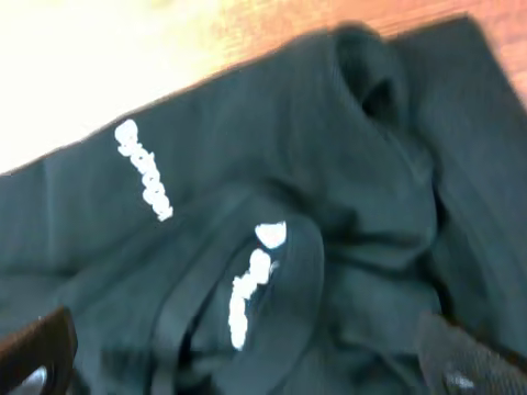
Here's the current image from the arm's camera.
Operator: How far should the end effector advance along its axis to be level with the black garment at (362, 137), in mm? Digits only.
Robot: 95
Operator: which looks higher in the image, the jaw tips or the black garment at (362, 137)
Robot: the black garment at (362, 137)
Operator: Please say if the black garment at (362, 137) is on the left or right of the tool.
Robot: right
